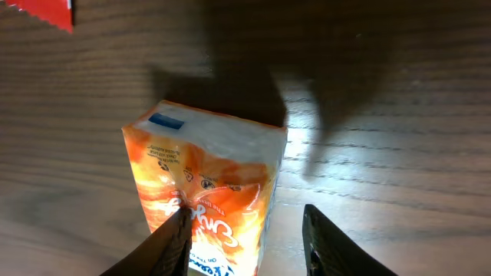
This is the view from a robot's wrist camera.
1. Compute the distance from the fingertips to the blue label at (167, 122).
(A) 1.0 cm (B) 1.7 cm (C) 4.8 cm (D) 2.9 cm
C
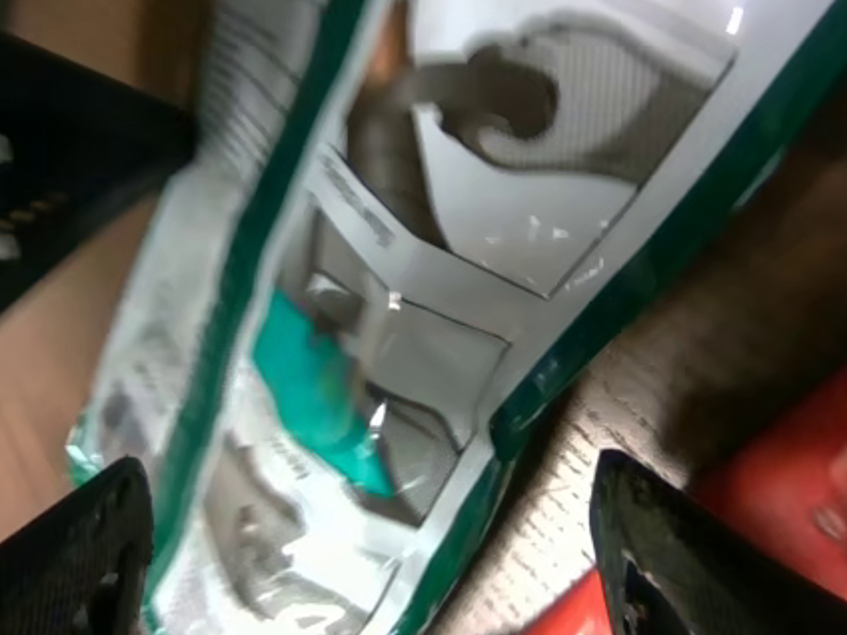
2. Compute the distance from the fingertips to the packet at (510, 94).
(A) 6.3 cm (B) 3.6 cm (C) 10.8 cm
A
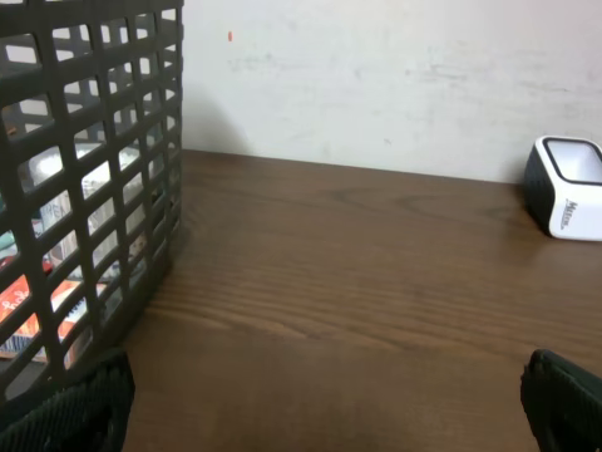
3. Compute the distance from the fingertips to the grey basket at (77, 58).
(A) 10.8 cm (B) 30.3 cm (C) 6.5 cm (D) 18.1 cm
D
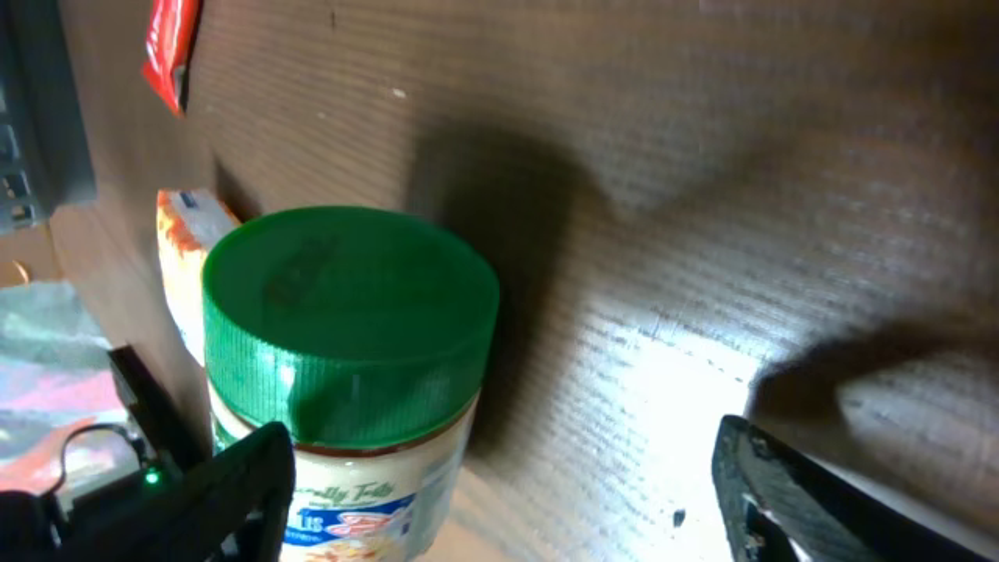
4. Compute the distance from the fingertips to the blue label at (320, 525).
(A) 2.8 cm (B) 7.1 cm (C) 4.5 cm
C
